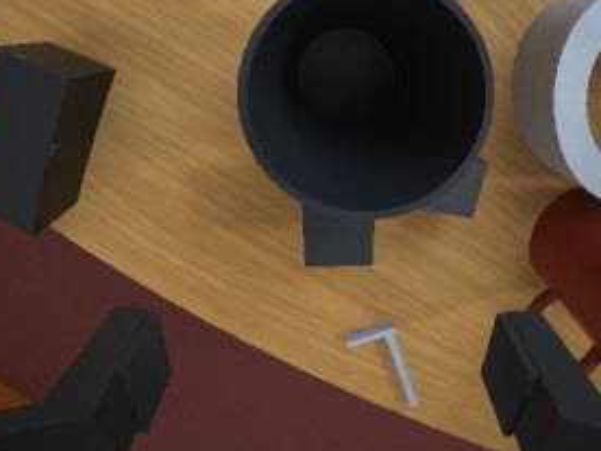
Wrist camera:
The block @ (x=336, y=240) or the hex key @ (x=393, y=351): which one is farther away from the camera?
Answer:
hex key
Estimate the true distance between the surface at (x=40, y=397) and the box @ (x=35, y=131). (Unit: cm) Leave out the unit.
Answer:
179.7
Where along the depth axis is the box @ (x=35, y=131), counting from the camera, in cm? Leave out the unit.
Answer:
17.7
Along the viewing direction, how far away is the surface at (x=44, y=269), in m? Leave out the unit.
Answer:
1.236
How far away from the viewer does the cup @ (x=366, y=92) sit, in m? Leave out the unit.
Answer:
0.215
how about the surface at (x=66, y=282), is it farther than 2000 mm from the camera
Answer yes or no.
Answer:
no
